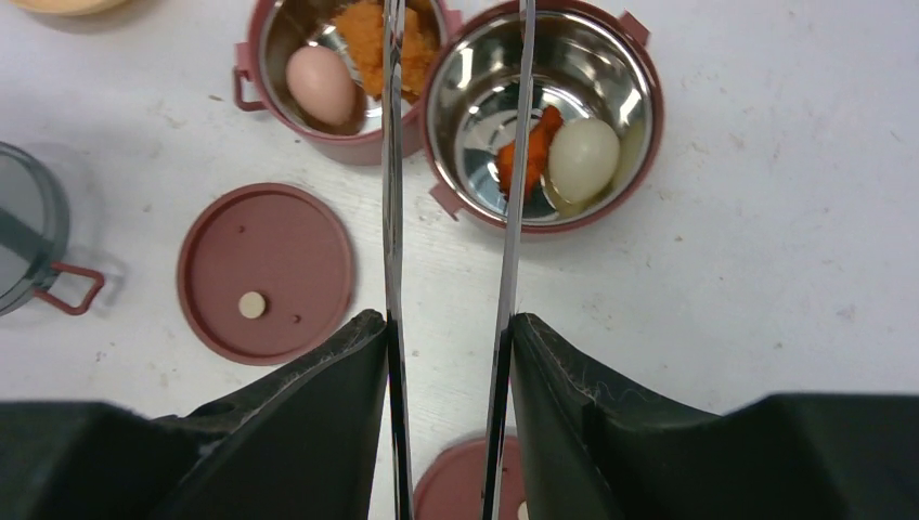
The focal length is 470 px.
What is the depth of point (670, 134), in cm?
36.4
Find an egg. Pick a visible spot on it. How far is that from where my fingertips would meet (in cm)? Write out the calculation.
Where the fingertips would meet: at (446, 317), depth ≈ 14.9 cm
Egg: at (320, 83), depth ≈ 34.5 cm
Ahead = object depth - fingertip depth = 34.5 - 14.9 = 19.6 cm
Right of the fingertips ≈ -9.7 cm
Down from the fingertips ≈ -14.7 cm
Distance = √(ahead² + right² + down²) = √(19.6² + (-9.7)² + (-14.7)²) = 26.4 cm
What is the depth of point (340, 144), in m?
0.321
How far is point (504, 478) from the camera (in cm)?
35.1
